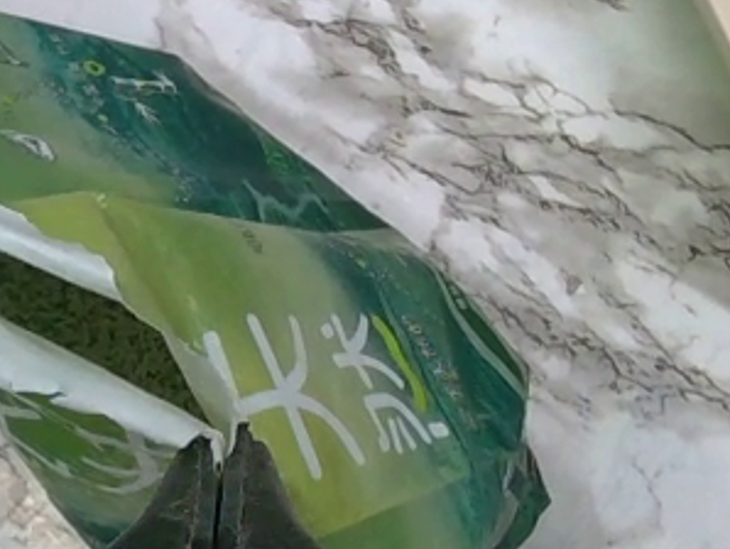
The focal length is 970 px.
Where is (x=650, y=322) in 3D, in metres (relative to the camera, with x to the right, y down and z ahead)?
(0.098, 0.017, 0.345)

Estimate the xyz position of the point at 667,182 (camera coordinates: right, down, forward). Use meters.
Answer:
(0.109, -0.033, 0.364)

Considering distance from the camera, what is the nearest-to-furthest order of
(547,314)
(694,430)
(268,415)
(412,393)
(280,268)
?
1. (268,415)
2. (280,268)
3. (412,393)
4. (694,430)
5. (547,314)

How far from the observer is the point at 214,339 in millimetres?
162

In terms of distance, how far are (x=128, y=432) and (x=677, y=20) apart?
0.312 meters

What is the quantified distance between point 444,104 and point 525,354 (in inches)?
4.30

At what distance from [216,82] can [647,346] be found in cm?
20.8

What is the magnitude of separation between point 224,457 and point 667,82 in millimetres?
288

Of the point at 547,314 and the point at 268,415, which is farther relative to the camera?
the point at 547,314

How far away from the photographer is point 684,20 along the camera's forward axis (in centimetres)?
38.8

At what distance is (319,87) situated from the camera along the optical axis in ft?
1.337

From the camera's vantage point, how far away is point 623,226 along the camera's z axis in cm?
36.0

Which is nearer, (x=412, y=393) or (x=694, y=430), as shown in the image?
(x=412, y=393)

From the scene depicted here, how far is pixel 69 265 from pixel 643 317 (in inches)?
9.69

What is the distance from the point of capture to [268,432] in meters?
0.161

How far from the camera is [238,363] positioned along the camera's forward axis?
16.4 cm

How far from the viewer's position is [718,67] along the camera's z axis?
1.240ft

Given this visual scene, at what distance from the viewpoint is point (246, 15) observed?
0.429 meters

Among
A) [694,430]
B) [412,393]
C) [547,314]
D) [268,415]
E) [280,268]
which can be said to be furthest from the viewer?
[547,314]

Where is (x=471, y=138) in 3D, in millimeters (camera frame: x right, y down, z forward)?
(41, -52, 385)

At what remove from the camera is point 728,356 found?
0.336 m

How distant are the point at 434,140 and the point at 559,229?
0.202 ft
